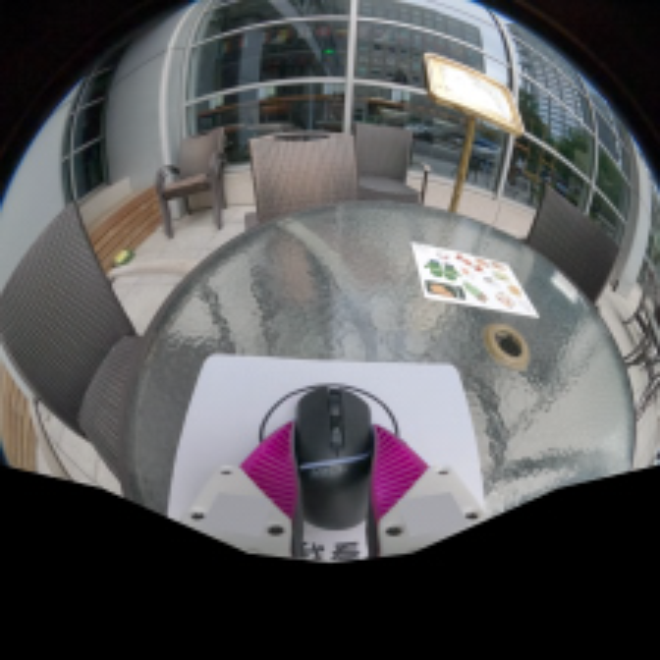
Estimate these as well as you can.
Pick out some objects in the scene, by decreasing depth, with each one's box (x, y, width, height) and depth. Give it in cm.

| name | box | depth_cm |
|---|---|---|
| brown wicker chair | [156, 127, 71, 112] | 198.2 |
| brown wicker chair | [357, 124, 73, 79] | 184.9 |
| brown wicker chair | [245, 133, 112, 94] | 99.1 |
| white sticker sheet | [412, 242, 127, 76] | 36.9 |
| white mouse pad | [168, 354, 315, 165] | 22.5 |

